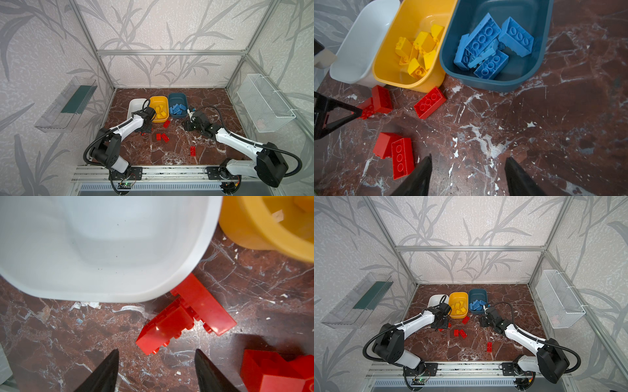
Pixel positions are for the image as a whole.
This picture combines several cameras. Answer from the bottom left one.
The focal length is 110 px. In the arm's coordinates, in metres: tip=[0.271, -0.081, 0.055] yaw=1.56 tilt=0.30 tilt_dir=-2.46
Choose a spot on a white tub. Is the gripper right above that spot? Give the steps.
White tub: at (195, 264)
Going straight down, the gripper lands at: (158, 342)
Gap right in the picture ≈ 0.024 m
Gap up in the picture ≈ 0.072 m
Picture right, in the arm's axes = (cos(yaw), sin(yaw)) = (cos(1.56), sin(1.56)) = (0.011, 1.000)
Picture up, in the arm's axes = (-sin(yaw), cos(yaw)) = (-1.000, 0.011)
Move = gap right · picture right + gap up · picture up = 0.024 · (0.011, 1.000) + 0.072 · (-1.000, 0.011) = (-0.072, 0.025) m
Goal = tip + move = (0.271, -0.081) + (-0.072, 0.025) = (0.199, -0.056) m
Length of the move = √((-0.072)² + 0.025²) = 0.076 m
Lined up (within 0.02 m)? 0.076 ≥ 0.02, so no
